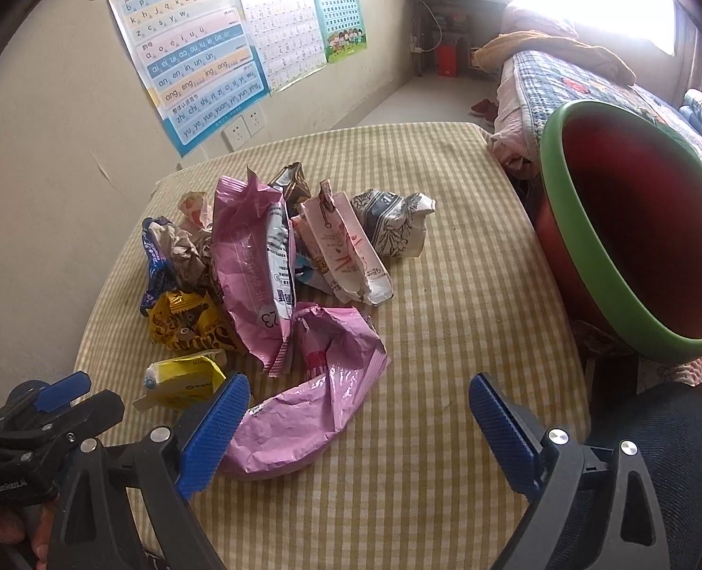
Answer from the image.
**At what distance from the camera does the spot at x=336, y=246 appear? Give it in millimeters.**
208 mm

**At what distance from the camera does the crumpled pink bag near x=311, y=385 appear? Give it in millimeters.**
159 mm

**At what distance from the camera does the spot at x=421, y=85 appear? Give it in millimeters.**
1625 mm

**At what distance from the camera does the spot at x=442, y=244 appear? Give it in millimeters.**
244 mm

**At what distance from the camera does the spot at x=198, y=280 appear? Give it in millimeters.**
220 mm

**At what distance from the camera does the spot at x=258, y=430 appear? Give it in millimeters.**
134 mm

